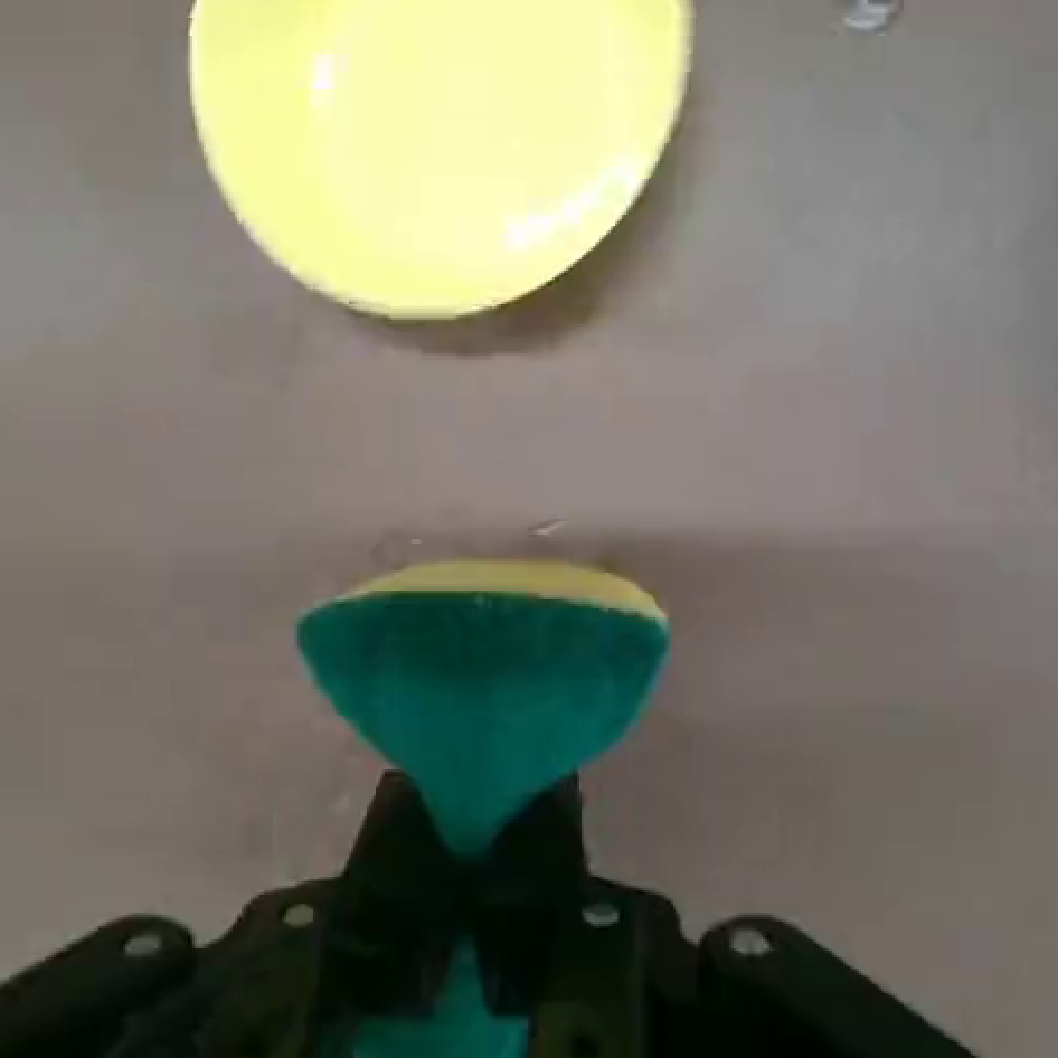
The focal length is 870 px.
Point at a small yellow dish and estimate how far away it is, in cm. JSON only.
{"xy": [426, 155], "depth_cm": 24.2}
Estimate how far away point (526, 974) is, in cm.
10.9
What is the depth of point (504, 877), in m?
0.113
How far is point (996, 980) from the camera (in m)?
0.260
